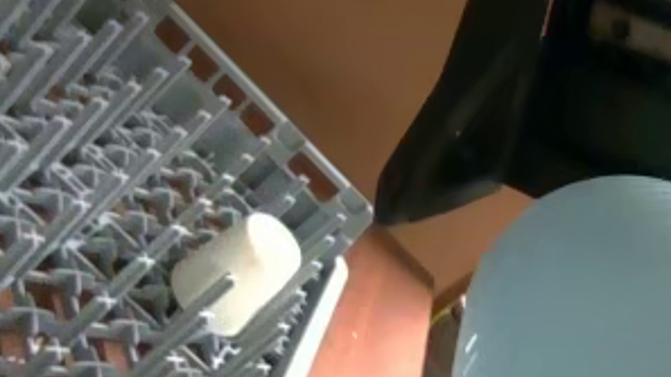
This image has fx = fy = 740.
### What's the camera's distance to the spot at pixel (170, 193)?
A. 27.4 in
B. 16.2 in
A

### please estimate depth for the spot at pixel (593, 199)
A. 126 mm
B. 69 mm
A

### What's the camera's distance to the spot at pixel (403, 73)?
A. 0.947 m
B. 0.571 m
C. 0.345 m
A

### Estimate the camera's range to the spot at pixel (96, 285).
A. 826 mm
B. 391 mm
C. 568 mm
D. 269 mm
C

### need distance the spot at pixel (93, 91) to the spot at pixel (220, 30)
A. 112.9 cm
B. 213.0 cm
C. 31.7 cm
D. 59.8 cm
C

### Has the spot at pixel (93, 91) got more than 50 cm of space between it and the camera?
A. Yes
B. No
A

